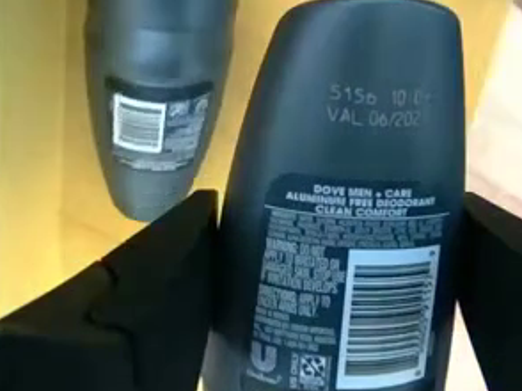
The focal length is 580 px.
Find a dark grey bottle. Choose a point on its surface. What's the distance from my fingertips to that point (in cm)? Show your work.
Where the fingertips would meet: pixel (335, 216), depth: about 10.9 cm
Dark grey bottle: pixel (343, 203), depth: about 7.7 cm
Forward = object depth - fingertip depth = 7.7 - 10.9 = -3.2 cm
Right of the fingertips: about -0.2 cm
Down from the fingertips: about -0.7 cm
Straight-line distance = sqrt(forward^2 + right^2 + down^2) = sqrt((-3.2)^2 + (-0.2)^2 + (-0.7)^2) = 3.3 cm
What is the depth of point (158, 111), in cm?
15.1
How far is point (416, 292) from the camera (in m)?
0.078
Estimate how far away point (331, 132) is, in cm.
7.8
